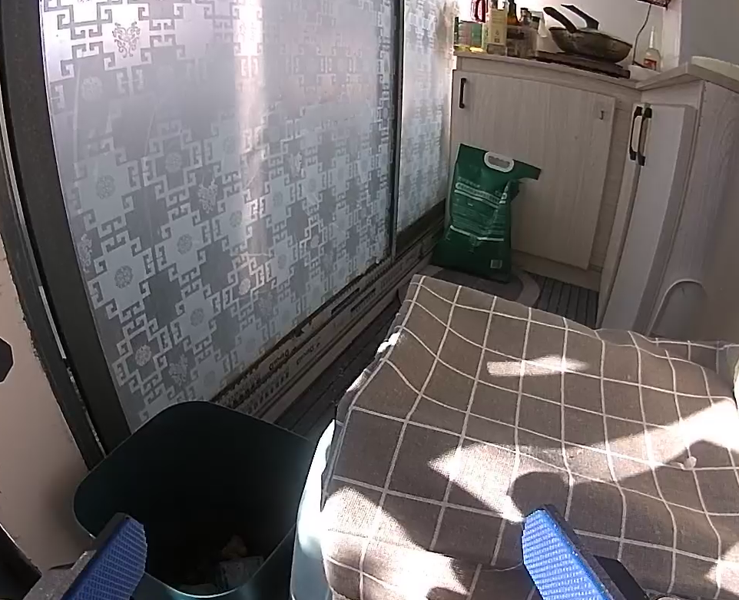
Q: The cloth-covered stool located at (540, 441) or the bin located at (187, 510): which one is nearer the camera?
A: The cloth-covered stool.
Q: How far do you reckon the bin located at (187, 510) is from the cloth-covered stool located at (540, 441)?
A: 0.505 meters.
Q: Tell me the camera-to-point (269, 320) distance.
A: 0.852 meters.
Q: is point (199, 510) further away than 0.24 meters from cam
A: Yes.
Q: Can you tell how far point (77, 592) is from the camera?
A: 0.064 meters.
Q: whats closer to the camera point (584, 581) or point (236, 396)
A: Point (584, 581).
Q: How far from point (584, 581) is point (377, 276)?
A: 1.175 meters.
